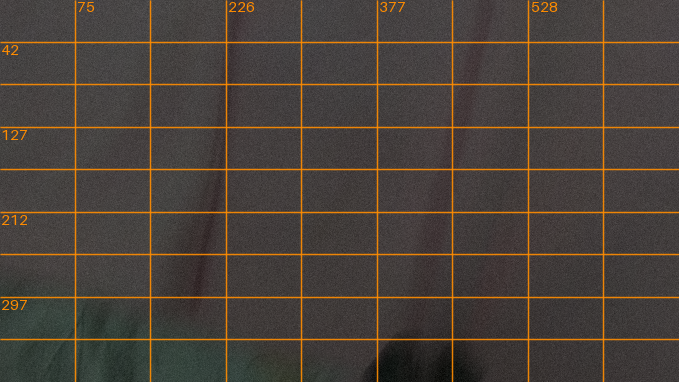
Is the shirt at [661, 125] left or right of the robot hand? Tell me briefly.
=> Right.
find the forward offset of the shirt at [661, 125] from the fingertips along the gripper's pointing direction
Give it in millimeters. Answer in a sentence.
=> It's 41 mm.
